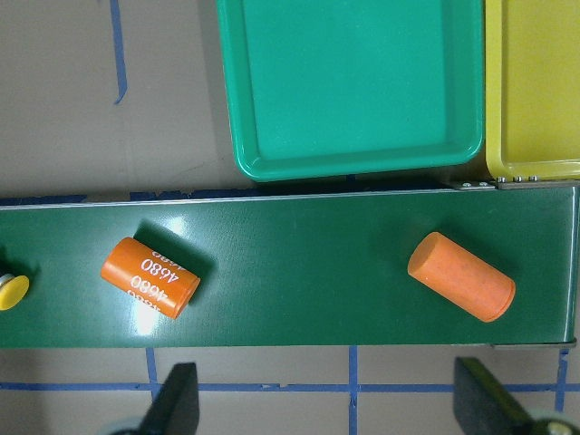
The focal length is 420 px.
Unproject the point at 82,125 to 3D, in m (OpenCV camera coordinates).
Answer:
(-0.234, -0.103, 0.471)

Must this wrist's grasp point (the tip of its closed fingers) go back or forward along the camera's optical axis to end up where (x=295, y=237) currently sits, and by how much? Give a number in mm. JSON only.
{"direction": "forward", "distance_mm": 239}

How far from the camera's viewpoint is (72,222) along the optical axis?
0.416 metres

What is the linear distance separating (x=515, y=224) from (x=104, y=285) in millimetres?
399

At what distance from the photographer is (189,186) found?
474mm

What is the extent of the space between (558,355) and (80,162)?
0.587 metres

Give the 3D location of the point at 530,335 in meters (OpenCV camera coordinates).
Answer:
(0.226, 0.112, 0.397)

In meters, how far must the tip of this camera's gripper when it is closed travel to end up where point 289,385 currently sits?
0.377

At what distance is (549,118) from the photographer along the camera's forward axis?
16.85 inches

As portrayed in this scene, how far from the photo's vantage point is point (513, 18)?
1.352ft

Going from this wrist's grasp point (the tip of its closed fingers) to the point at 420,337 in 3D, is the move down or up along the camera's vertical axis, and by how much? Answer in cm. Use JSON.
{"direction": "down", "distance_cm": 5.8}

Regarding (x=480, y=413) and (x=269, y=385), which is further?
(x=269, y=385)

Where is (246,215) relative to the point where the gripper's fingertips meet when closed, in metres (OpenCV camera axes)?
(-0.054, -0.060, 0.239)

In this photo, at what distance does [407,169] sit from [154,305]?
279 mm

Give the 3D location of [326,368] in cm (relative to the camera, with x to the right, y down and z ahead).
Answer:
(4.1, 17.9, 50.0)

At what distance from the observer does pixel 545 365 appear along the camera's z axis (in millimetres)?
479

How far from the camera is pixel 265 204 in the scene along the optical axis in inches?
15.58

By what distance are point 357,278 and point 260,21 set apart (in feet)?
0.908

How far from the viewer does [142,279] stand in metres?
0.390

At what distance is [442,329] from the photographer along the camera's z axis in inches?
15.92

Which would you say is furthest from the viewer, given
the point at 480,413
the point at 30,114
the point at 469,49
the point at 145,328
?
the point at 30,114

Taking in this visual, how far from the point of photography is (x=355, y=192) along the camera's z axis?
0.390 m

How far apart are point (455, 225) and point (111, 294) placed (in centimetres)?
34.2

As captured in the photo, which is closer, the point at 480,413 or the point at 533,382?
the point at 480,413

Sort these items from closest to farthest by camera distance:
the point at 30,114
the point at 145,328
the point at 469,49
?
the point at 469,49
the point at 145,328
the point at 30,114

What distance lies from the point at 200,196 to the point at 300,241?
0.463 feet
